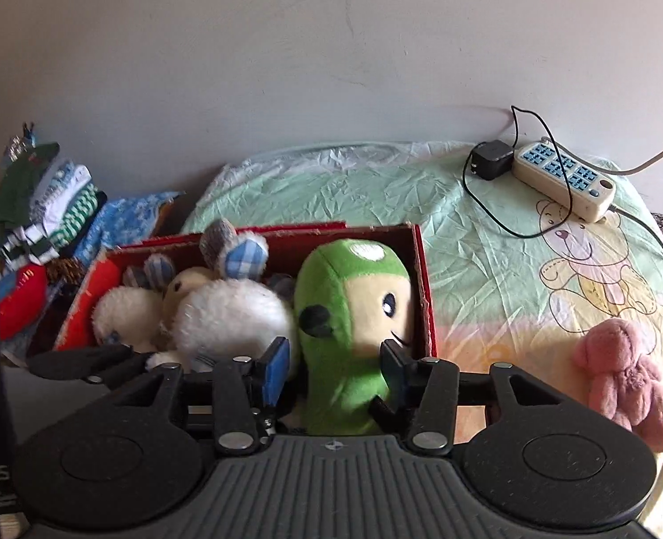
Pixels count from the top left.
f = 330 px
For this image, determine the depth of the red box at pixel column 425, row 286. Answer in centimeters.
19.2 centimetres

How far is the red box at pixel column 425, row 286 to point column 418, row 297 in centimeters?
0.8 centimetres

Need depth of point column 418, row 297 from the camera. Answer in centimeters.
19.4 centimetres

